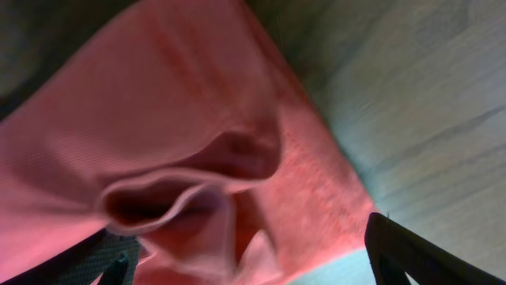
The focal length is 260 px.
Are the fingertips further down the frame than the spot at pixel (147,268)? no
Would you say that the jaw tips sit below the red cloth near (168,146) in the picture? yes
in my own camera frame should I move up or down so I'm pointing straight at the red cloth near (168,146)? up
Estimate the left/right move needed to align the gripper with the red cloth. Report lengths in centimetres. left by 2.9
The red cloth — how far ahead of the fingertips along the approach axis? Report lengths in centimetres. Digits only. 1.0
